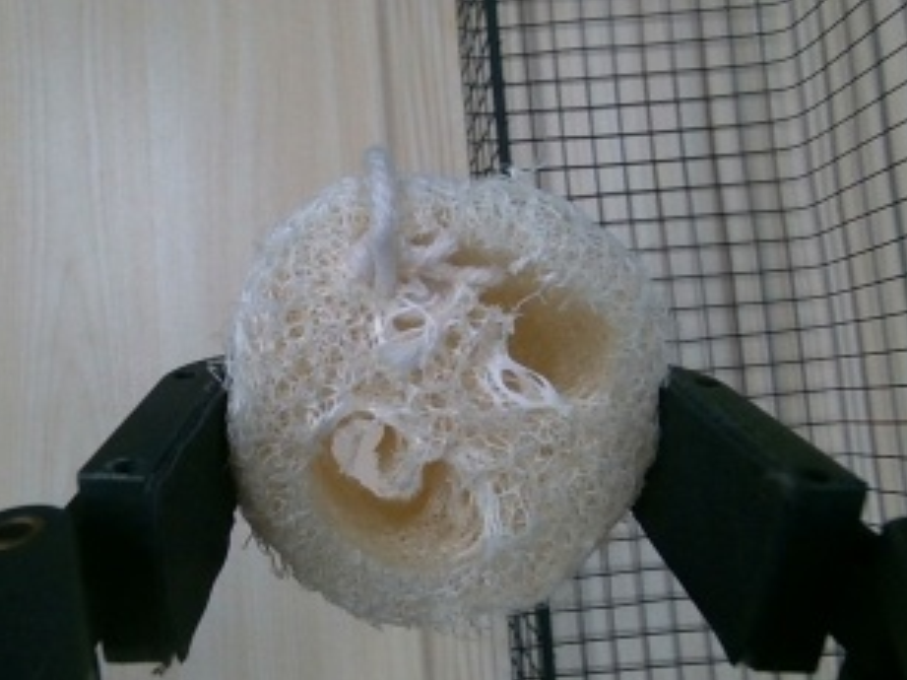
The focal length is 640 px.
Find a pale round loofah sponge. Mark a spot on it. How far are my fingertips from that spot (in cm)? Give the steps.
Where the fingertips would meet: pixel (422, 389), depth: about 11.2 cm
Pale round loofah sponge: pixel (444, 382), depth: about 7.1 cm
Ahead = object depth - fingertip depth = 7.1 - 11.2 = -4.1 cm
Right of the fingertips: about -0.1 cm
Down from the fingertips: about -0.3 cm
Distance = sqrt(ahead^2 + right^2 + down^2) = sqrt((-4.1)^2 + (-0.1)^2 + (-0.3)^2) = 4.1 cm
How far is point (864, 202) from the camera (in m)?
0.270
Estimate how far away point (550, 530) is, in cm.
7.4
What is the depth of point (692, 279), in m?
0.270
